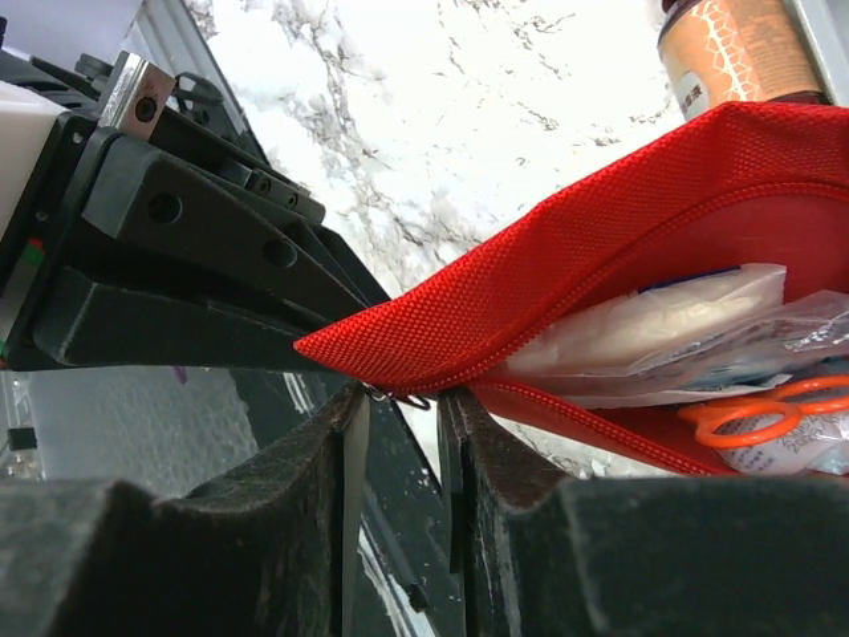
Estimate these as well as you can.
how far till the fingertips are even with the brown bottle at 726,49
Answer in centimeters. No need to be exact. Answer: Around 11 cm.
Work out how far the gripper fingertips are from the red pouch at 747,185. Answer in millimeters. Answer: Around 96 mm.
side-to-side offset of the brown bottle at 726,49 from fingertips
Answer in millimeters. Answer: 118 mm right.
